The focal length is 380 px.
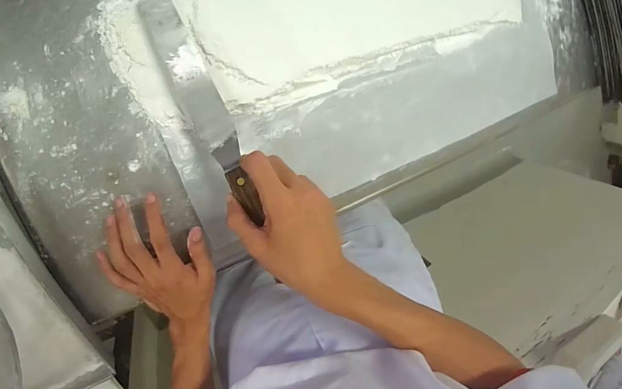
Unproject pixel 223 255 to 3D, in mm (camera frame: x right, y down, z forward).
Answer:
(-97, 68, 408)

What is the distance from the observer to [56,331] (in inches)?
13.10

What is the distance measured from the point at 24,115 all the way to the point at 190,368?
327 millimetres

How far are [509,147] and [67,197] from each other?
4.740 ft

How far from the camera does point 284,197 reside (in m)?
0.294

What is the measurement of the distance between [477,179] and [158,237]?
1.419 m

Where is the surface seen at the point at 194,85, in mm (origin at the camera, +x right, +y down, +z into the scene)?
(-107, -104, 333)

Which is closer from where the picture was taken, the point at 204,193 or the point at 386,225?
the point at 204,193

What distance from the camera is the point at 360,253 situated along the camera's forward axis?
50.3 centimetres

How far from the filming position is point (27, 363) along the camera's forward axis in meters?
0.322

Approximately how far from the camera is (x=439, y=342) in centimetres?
30.4

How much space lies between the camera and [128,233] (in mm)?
326

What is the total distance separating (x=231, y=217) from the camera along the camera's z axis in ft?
1.051

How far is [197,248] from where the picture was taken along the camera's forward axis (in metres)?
0.359

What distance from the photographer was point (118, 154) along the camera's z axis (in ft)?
1.124

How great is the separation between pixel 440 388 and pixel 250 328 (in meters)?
0.235

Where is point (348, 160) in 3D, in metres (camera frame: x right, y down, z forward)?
(0.043, -0.039, 0.435)

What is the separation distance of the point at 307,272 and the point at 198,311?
6.14 inches

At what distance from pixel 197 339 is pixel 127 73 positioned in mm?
292
